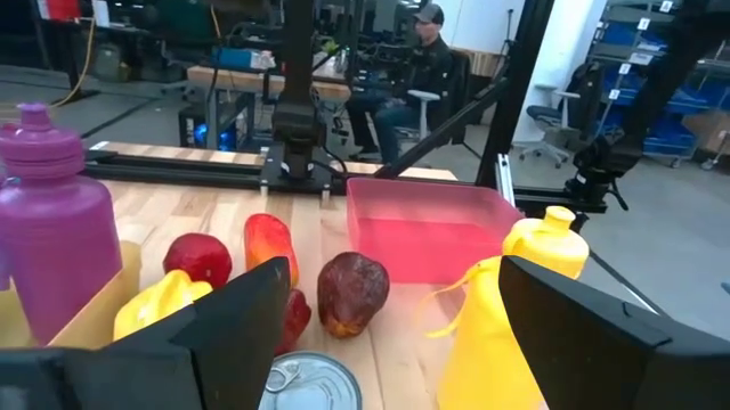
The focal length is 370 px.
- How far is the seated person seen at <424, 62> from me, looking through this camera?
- ~197 cm
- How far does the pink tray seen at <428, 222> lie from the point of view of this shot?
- ~63 cm
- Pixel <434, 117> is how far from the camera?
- ~217 cm
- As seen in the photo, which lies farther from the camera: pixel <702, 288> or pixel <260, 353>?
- Pixel <702, 288>
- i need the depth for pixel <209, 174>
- ~64 cm
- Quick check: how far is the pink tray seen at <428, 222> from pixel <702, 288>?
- ~250 cm
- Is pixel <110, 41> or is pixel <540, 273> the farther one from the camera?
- Pixel <110, 41>
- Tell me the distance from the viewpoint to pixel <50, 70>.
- ~401 cm
